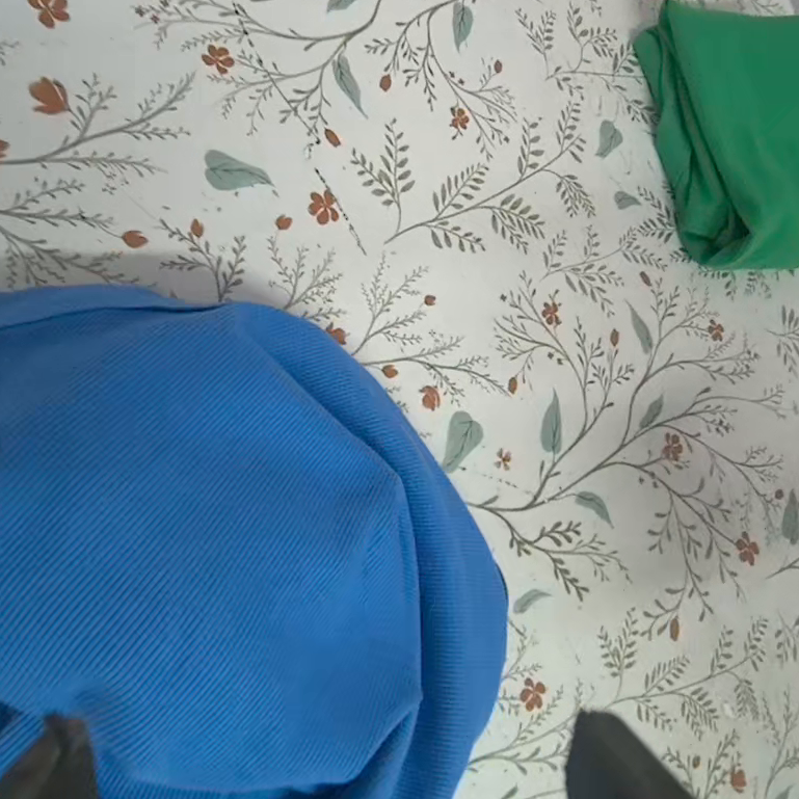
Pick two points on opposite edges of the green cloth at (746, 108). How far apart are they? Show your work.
Real size ≈ 16.4 cm
Edges: (728, 13), (776, 268)
Size in the image = √((776 - 728)² + (268 - 13)²) = 259 px
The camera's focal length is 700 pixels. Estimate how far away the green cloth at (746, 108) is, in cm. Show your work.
Distance = focal length · real size / size in the image = 700 · 16.4 / 259 = 44.3 cm
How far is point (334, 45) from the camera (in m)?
0.364
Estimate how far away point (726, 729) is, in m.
0.377
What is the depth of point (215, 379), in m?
0.231
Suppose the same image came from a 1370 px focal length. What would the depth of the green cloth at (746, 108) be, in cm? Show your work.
Distance = focal length · real size / size in the image = 1370 · 16.4 / 259 = 86.7 cm
